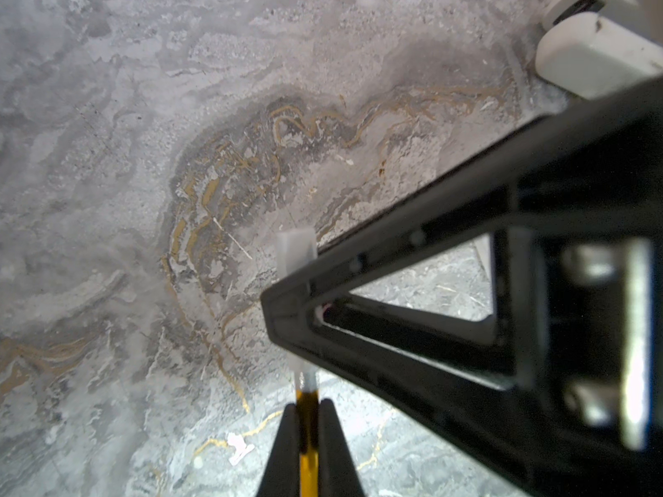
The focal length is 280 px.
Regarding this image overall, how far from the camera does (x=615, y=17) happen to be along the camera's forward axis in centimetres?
16.3

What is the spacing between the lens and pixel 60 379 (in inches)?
4.42

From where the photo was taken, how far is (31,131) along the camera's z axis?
114 mm

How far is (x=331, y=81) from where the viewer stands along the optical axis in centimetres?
15.0

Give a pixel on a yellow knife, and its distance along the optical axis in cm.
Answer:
[308,448], 8.4 cm

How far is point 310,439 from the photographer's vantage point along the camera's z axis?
8.5 centimetres

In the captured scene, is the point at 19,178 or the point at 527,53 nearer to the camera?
the point at 19,178

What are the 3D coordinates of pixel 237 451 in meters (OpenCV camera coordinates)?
(-0.045, 0.091, 0.129)

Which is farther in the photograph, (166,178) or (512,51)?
(512,51)

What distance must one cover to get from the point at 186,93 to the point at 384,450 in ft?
0.64

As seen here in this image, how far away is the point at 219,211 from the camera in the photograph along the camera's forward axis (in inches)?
5.21

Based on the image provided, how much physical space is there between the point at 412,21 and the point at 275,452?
0.656 feet

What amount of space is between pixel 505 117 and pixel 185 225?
0.19 m

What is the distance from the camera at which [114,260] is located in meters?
0.12

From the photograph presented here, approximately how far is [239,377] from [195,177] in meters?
0.09

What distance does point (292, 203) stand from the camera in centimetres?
14.1

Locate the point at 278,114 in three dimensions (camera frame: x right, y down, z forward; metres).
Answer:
(-0.027, -0.063, 0.142)

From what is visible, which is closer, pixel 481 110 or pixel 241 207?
pixel 241 207

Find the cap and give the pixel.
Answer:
(296, 252)
